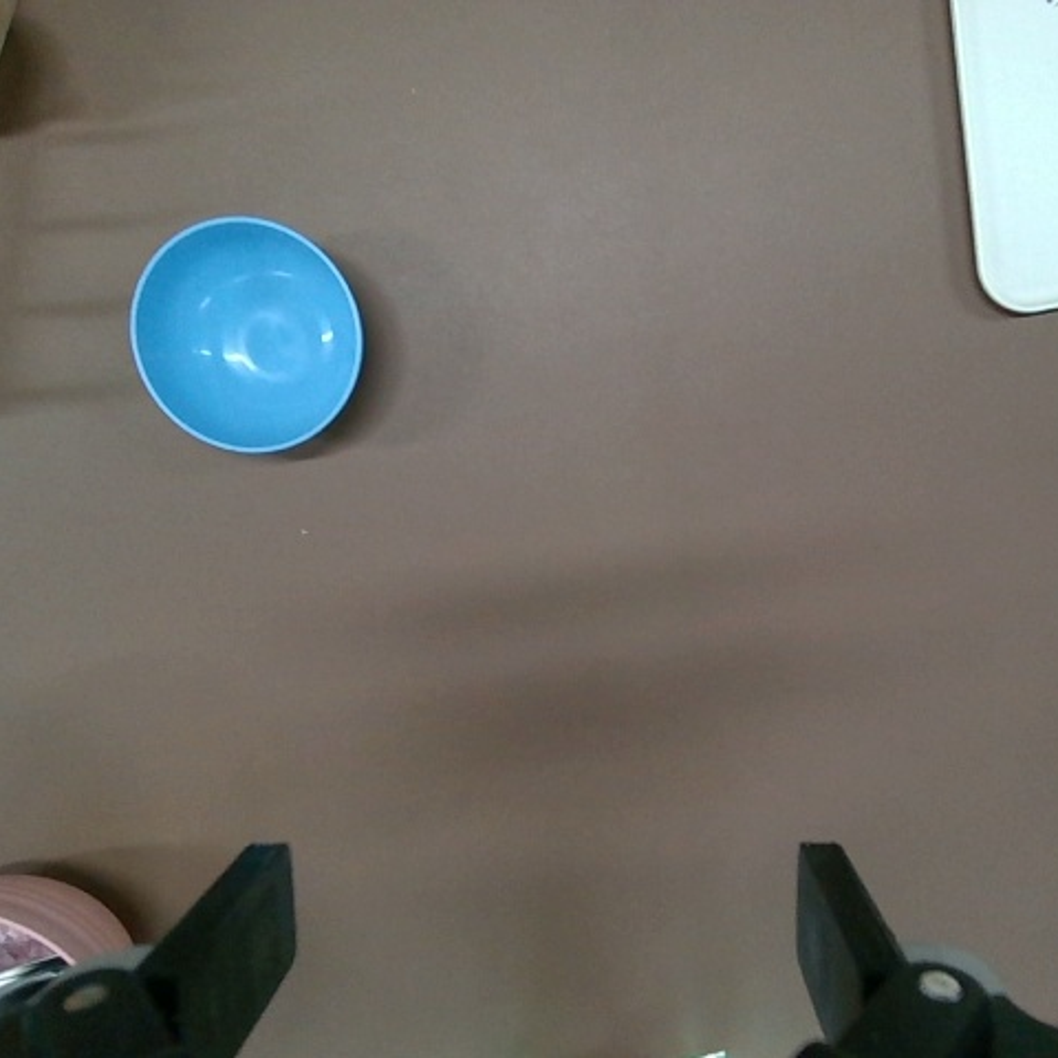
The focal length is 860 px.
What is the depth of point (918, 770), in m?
0.61
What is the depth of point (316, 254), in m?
0.50
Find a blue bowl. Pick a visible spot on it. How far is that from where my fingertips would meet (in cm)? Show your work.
Where the fingertips would meet: at (548, 861), depth: about 16.4 cm
Blue bowl: at (245, 318), depth: about 53.5 cm
Ahead = object depth - fingertip depth = 53.5 - 16.4 = 37.1 cm
Right of the fingertips: about -21.4 cm
Down from the fingertips: about -20.1 cm
Distance = sqrt(ahead^2 + right^2 + down^2) = sqrt(37.1^2 + (-21.4)^2 + (-20.1)^2) = 47.3 cm
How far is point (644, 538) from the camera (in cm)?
57.5
